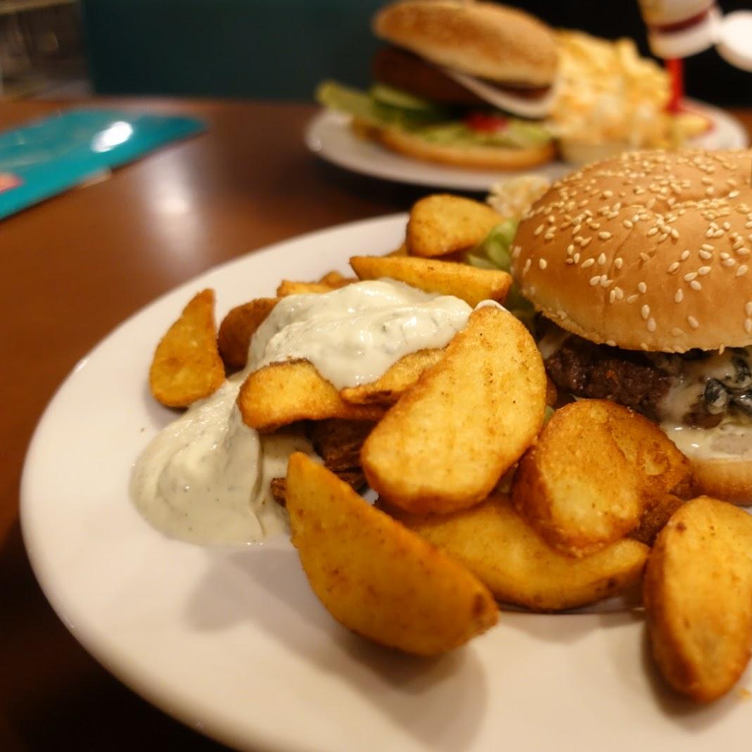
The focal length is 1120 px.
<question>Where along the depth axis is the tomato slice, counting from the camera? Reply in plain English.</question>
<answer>Roughly 57.9 centimeters from the viewpoint.</answer>
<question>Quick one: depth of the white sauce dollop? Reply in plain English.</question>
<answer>The depth is 31.2 centimeters.</answer>
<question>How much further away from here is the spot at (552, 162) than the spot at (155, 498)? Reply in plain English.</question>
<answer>The gap is 27.0 centimeters.</answer>
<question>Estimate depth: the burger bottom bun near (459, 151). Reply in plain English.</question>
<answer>56.2 centimeters from the camera.</answer>
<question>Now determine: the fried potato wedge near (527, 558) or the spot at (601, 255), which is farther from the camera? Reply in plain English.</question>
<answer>Farther: the spot at (601, 255)</answer>
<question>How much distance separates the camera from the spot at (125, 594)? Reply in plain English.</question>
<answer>Depth: 28.9 centimeters.</answer>
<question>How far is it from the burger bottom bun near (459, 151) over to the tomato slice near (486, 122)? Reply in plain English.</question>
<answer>Close to 2.9 centimeters.</answer>
